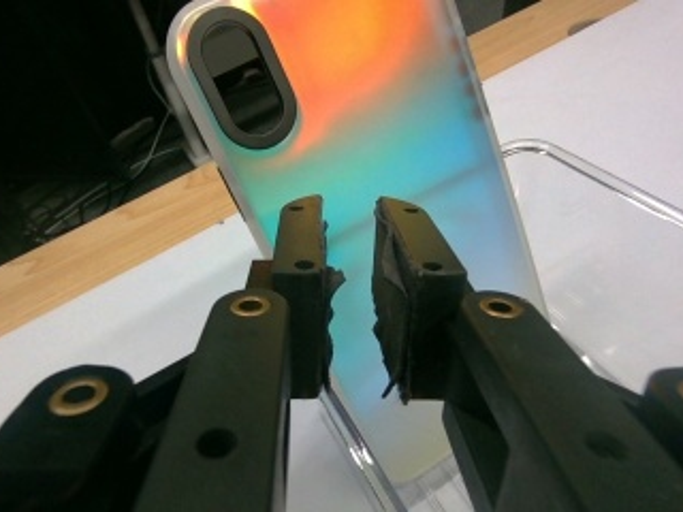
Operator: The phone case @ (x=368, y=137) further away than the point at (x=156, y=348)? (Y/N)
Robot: N.
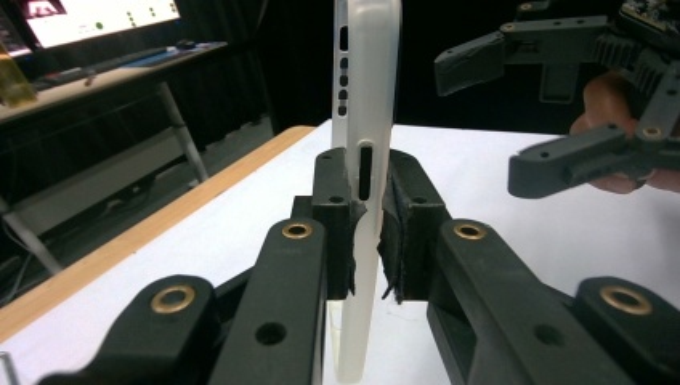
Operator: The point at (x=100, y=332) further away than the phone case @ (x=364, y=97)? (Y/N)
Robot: Y.
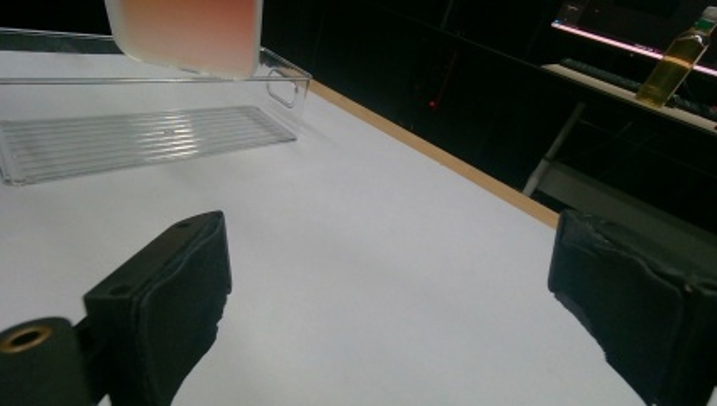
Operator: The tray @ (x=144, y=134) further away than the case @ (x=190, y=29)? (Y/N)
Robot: Y.
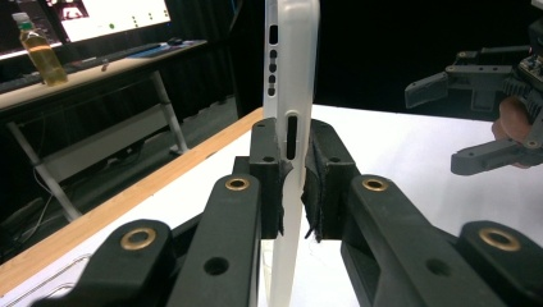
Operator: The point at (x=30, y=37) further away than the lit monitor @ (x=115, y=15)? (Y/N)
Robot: N.
